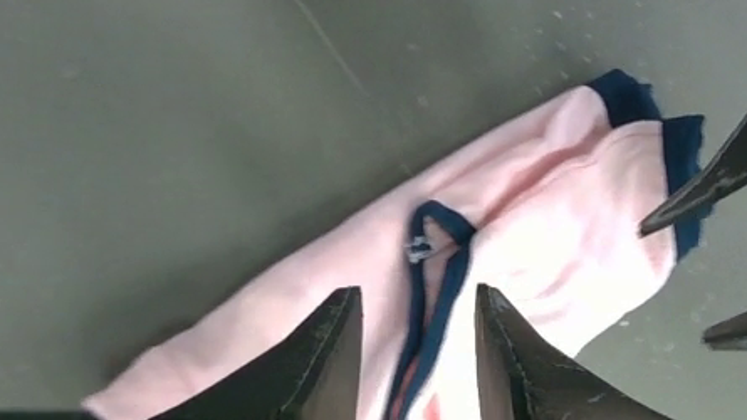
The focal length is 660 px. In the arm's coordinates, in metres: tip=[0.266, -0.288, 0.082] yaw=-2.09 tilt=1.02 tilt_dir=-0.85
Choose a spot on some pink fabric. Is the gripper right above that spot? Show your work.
Pink fabric: at (558, 185)
Spot straight below the gripper: (319, 291)
Offset right in the image: about 0.076 m
Offset up in the image: about 0.036 m
Image right, in the arm's axes = (cos(yaw), sin(yaw)) = (cos(-2.09), sin(-2.09)) = (-0.496, -0.868)
Image up, in the arm's axes = (-sin(yaw), cos(yaw)) = (0.868, -0.496)
Move = offset right * image right + offset up * image up = 0.076 * (-0.496, -0.868) + 0.036 * (0.868, -0.496) = (-0.006, -0.084) m
New position = tip + move = (0.266, -0.288) + (-0.006, -0.084) = (0.260, -0.372) m
Length of the move = sqrt((-0.006)^2 + (-0.084)^2) = 0.084 m
Lined up (within 0.02 m)? 0.084 >= 0.02, so no
